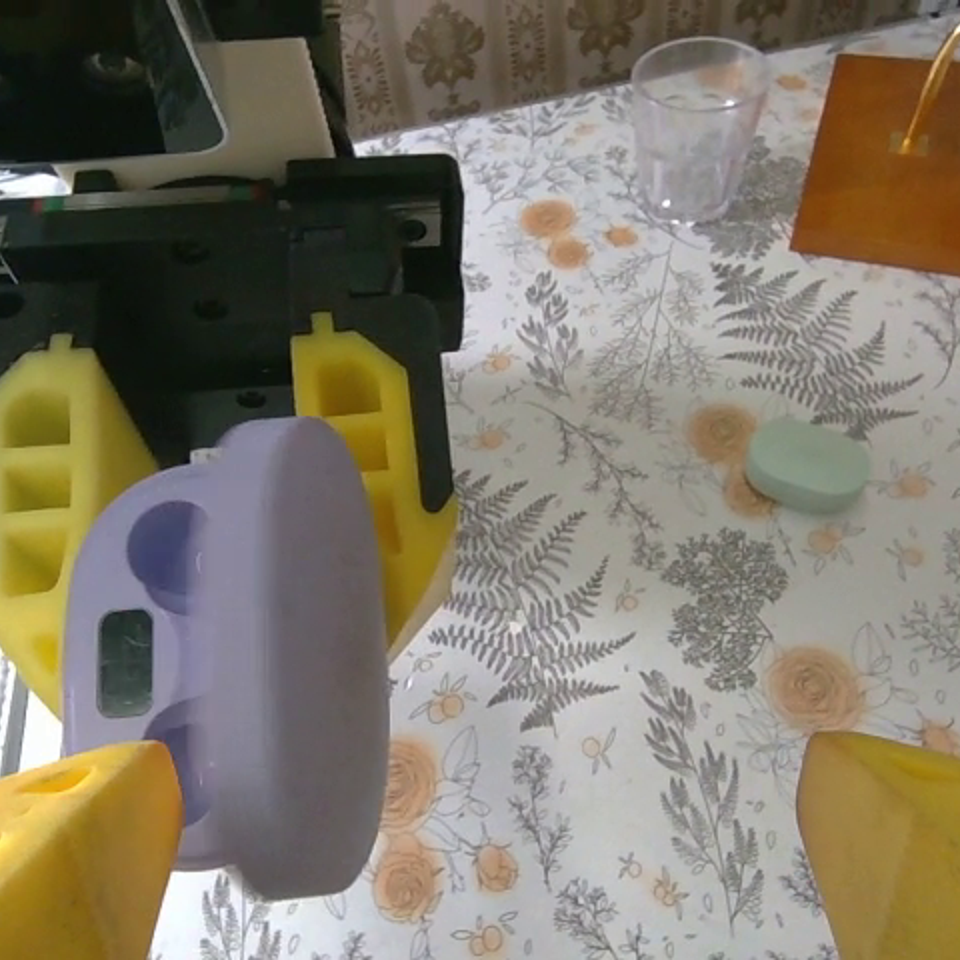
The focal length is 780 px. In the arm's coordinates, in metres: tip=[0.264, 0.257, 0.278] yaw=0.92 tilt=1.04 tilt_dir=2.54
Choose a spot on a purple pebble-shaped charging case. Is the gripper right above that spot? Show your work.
Purple pebble-shaped charging case: pixel (245, 555)
Where the gripper would land: (544, 940)
Error right in the picture ≈ -0.028 m
Error up in the picture ≈ 0.022 m
Picture right, in the arm's axes = (cos(yaw), sin(yaw)) = (cos(0.92), sin(0.92)) = (0.606, 0.796)
Picture up, in the arm's axes = (-sin(yaw), cos(yaw)) = (-0.796, 0.606)
Move = error right * picture right + error up * picture up = -0.028 * (0.606, 0.796) + 0.022 * (-0.796, 0.606) = (-0.034, -0.009) m
New position = tip + move = (0.264, 0.257) + (-0.034, -0.009) = (0.230, 0.248) m
Distance to move = sqrt((-0.034)^2 + (-0.009)^2) = 0.035 m
Lined up (within 0.02 m)? 0.035 >= 0.02, so no
